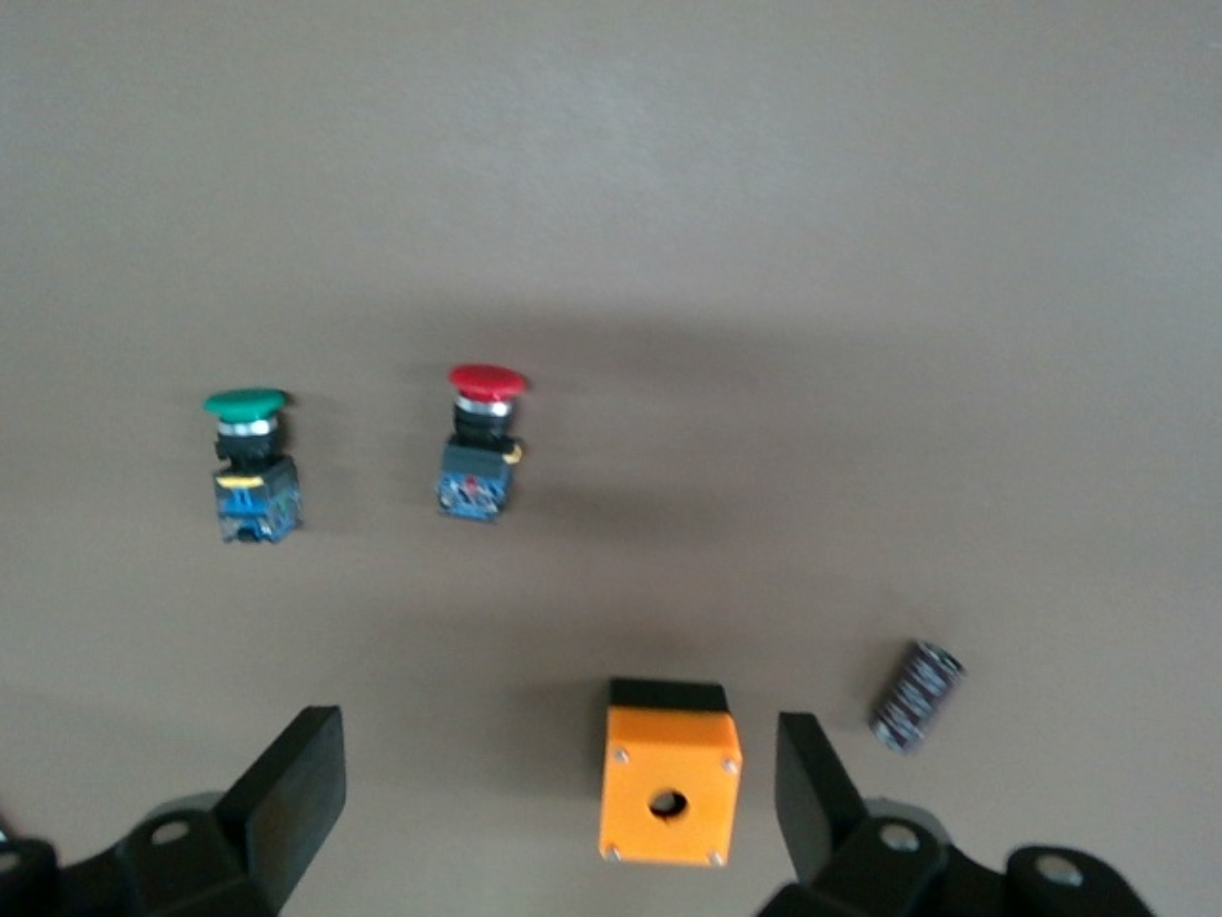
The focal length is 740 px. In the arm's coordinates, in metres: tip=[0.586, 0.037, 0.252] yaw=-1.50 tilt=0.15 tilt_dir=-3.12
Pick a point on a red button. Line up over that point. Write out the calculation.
Red button: at (478, 381)
Spot straight below the gripper: (594, 448)
Offset right in the picture: about -0.058 m
Offset up in the picture: about 0.042 m
Picture right, in the arm's axes = (cos(yaw), sin(yaw)) = (cos(-1.50), sin(-1.50)) = (0.071, -0.997)
Picture up, in the arm's axes = (-sin(yaw), cos(yaw)) = (0.997, 0.071)
Move = offset right * picture right + offset up * picture up = -0.058 * (0.071, -0.997) + 0.042 * (0.997, 0.071) = (0.038, 0.061) m
New position = tip + move = (0.586, 0.037) + (0.038, 0.061) = (0.624, 0.098) m
Distance to move = sqrt(0.038^2 + 0.061^2) = 0.072 m
Lined up before the move (within 0.02 m)? 0.072 >= 0.02, so no
